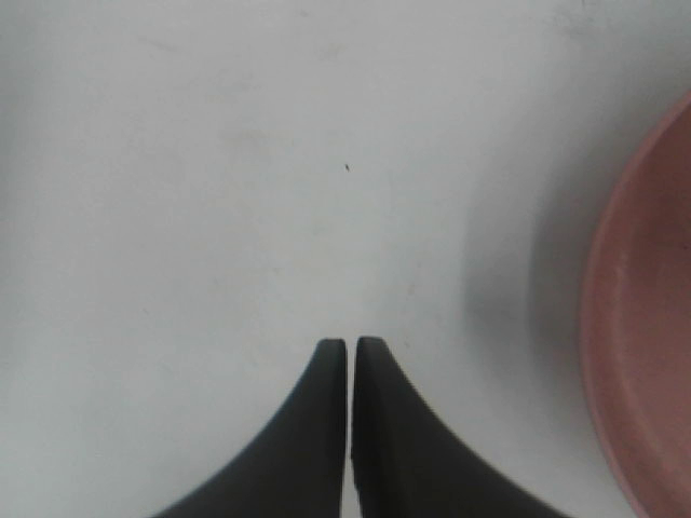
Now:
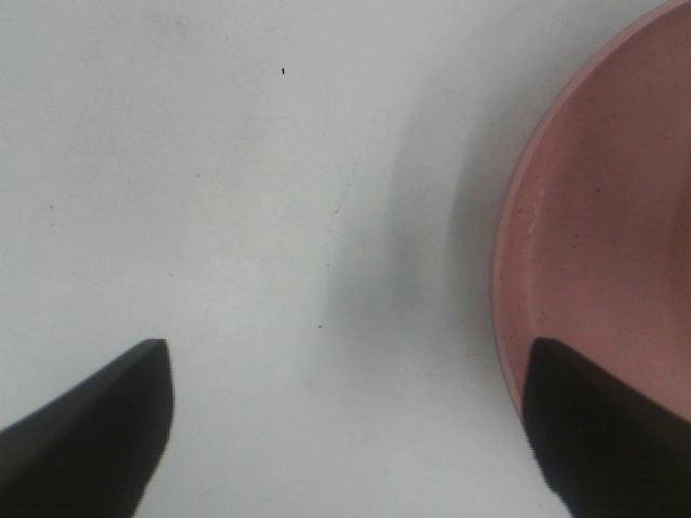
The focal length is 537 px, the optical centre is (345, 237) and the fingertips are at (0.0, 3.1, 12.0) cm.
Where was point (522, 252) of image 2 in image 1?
[608, 318]
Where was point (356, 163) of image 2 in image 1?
[425, 244]
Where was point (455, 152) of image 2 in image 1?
[524, 224]
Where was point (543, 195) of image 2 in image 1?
[624, 259]
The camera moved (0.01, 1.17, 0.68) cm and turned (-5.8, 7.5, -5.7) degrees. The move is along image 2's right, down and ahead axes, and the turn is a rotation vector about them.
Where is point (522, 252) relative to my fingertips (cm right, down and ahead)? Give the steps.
Same point in image 1: (608, 318)
Lens distortion: small
With the camera's turn undone = (608, 318) rotated by (5.8, -7.5, 5.7) degrees = (517, 281)
Shift in y = 281 - 252 = 29 px
Pixels from centre = 281 - 237 = 44 px
Depth = (focal length * move down - pixels from centre * move ahead) / shift = (537 * 1.17 - 44 * 0.68) / 29 = (628.29 - 29.92) / 29 = 598.37 / 29 = 20.6 cm
Right of the camera = (x - centre x) * depth / focal length = (522 - 345) * 20.6 / 537 = 6.8 cm
Down from the camera = (y - centre y) * depth / focal length = (252 - 237) * 20.6 / 537 = 0.6 cm
From the fingertips = (right, down, depth) - fingertips = (6.8, 0.6, 20.6) - (0.0, 3.1, 12.0) = (6.8, -2.5, 8.6) cm
Would the fingertips close on that exact spot? no
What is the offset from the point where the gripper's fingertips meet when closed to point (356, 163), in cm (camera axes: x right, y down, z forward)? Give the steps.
Same point in image 1: (425, 244)
Lens distortion: small
With the camera's turn undone = (425, 244) rotated by (5.8, -7.5, 5.7) degrees = (356, 194)
Shift in y = 194 - 163 = 31 px
Pixels from centre = 194 - 237 = -43 px
Depth = (focal length * move down - pixels from centre * move ahead) / shift = (537 * 1.17 - (-43) * 0.68) / 31 = (628.29 - (-29.24)) / 31 = 657.53 / 31 = 21.2 cm
Right of the camera = (x - centre x) * depth / focal length = (356 - 345) * 21.2 / 537 = 0.4 cm
Down from the camera = (y - centre y) * depth / focal length = (163 - 237) * 21.2 / 537 = -2.9 cm
From the fingertips = (right, down, depth) - fingertips = (0.4, -2.9, 21.2) - (0.0, 3.1, 12.0) = (0.4, -6.0, 9.2) cm
Would the fingertips close on that exact spot? no
